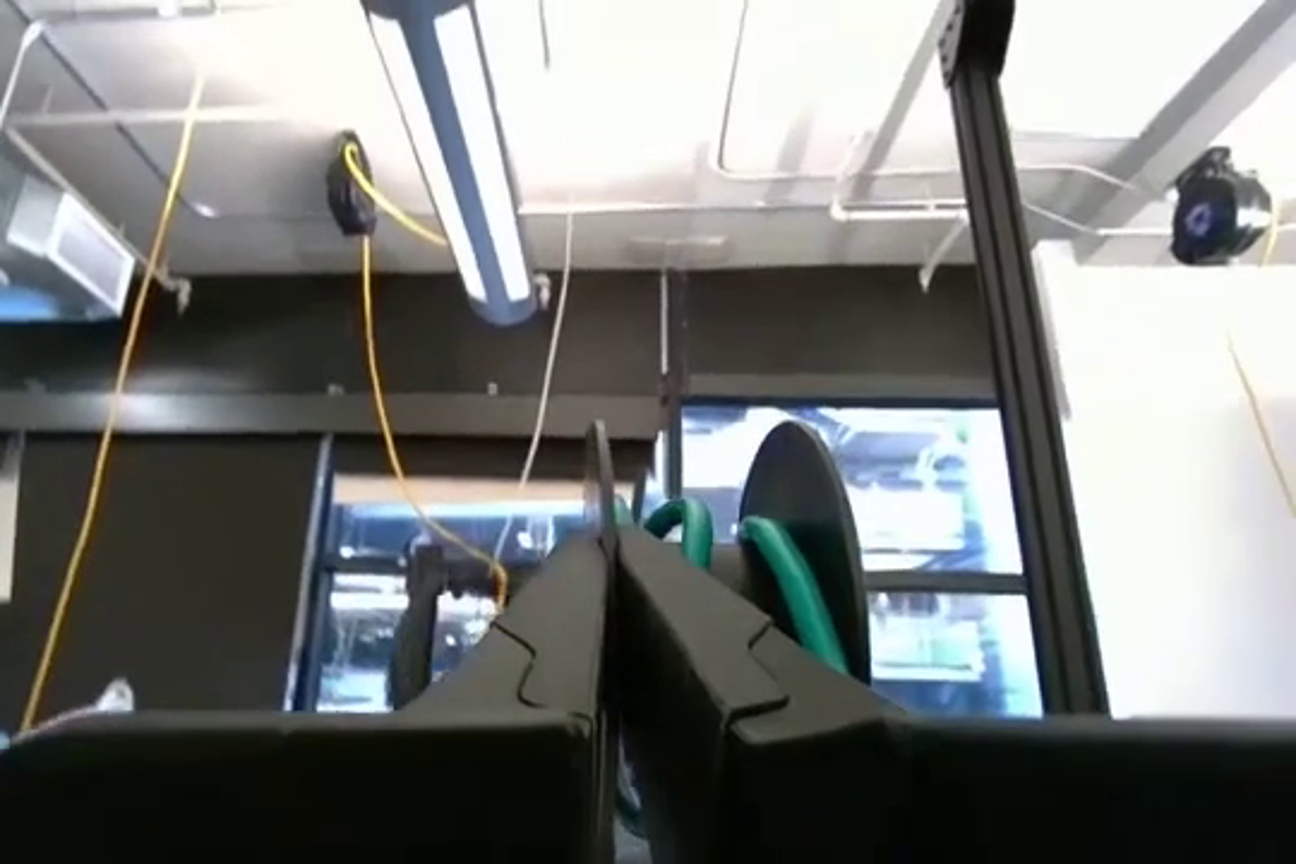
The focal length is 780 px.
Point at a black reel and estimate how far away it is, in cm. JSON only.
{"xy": [1225, 212], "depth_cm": 233.5}
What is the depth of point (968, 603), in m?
3.380
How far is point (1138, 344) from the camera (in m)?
2.922
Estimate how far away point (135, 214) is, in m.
3.411
